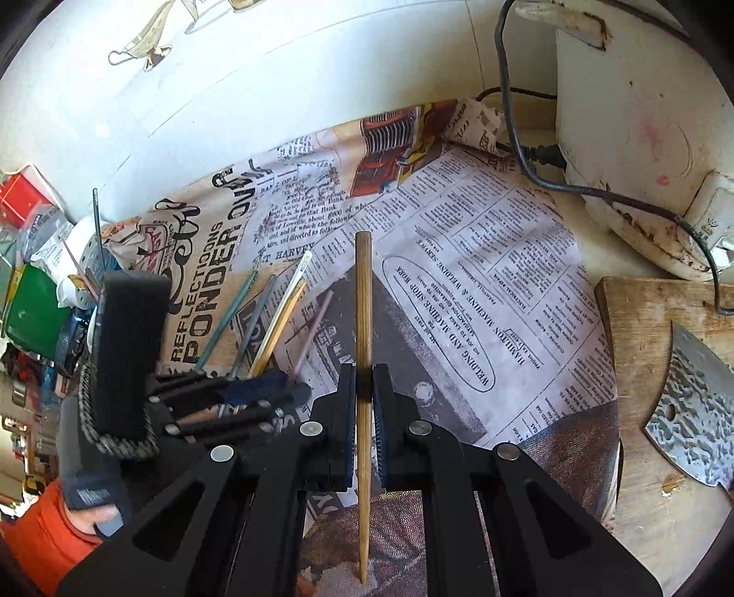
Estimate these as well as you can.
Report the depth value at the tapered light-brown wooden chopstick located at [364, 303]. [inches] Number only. 5.0
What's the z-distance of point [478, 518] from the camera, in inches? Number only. 1.7
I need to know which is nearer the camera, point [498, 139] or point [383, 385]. point [383, 385]
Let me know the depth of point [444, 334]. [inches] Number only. 7.7
